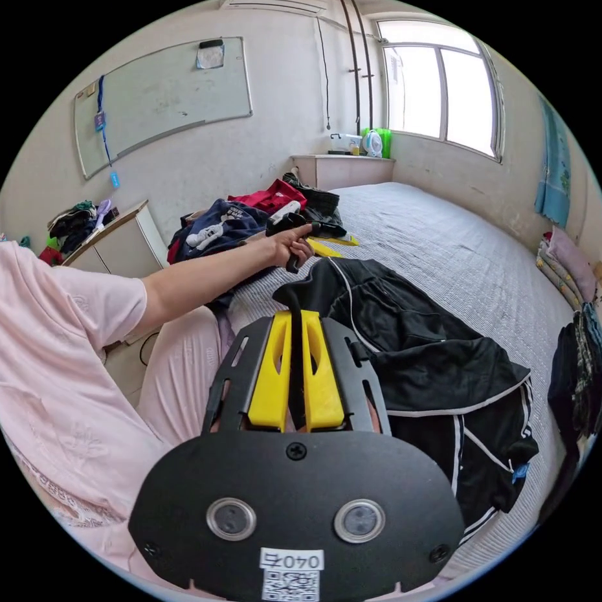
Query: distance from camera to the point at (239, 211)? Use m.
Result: 0.607
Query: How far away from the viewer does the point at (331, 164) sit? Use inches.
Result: 49.8
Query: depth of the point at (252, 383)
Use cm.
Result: 6.8
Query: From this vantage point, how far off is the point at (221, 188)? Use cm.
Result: 121.3
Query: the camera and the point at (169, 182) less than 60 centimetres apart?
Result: no
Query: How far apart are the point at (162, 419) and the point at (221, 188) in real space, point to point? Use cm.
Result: 152.7
